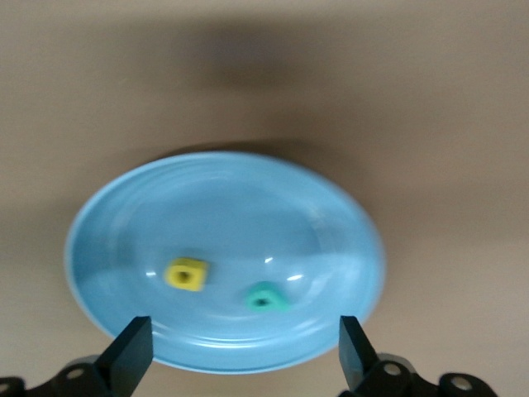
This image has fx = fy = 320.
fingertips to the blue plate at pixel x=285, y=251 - 0.066 meters
